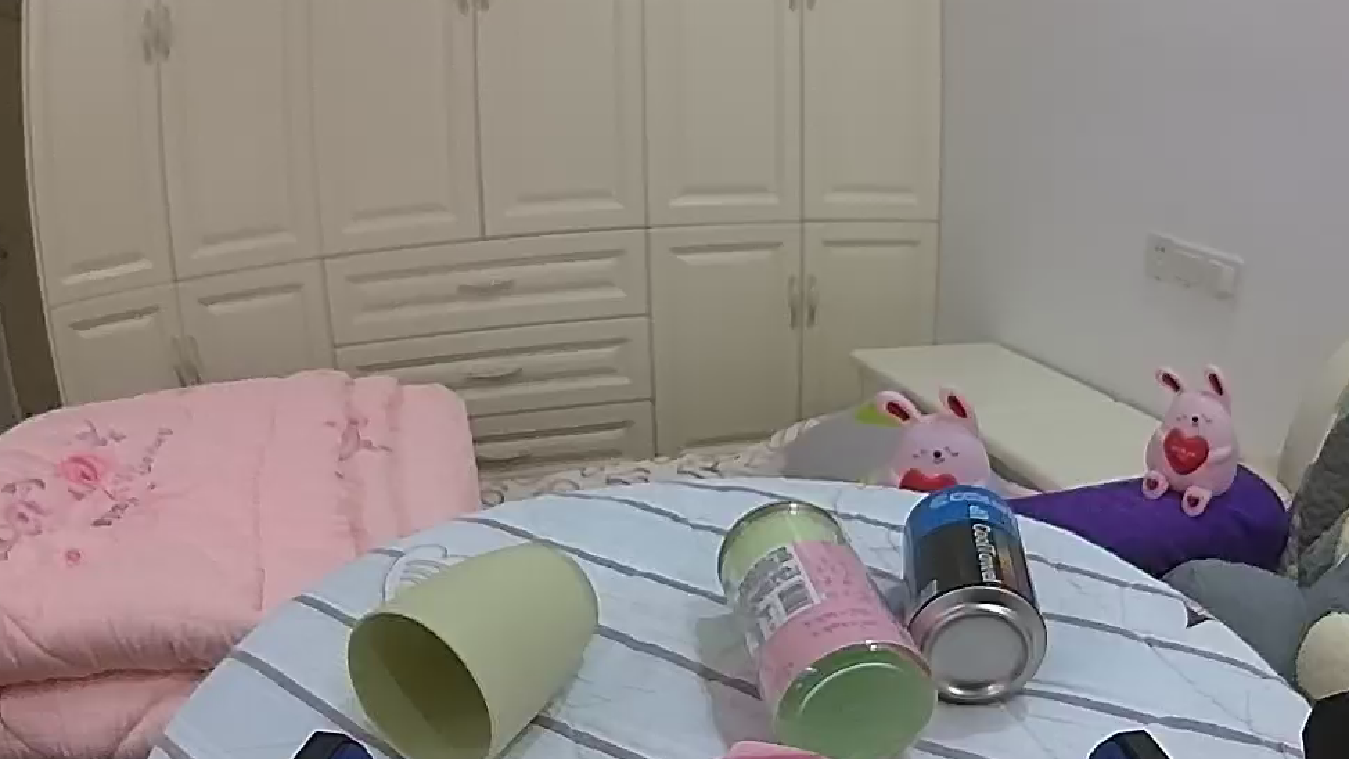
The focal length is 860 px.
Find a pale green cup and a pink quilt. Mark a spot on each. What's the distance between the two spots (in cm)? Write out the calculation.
Pale green cup: at (493, 666), depth ≈ 31.4 cm
Pink quilt: at (32, 617), depth ≈ 66.9 cm
Gap across the image ≈ 63.8 cm
Depth gap = 66.9 − 31.4 = 35.5 cm
Distance = √(gap across the image² + depth gap²) = √(63.8² + 35.5²) = 73.0 cm
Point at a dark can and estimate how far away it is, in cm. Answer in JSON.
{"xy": [970, 597], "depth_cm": 35.4}
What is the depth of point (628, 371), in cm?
211.0
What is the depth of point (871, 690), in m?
0.317
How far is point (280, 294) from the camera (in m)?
1.801
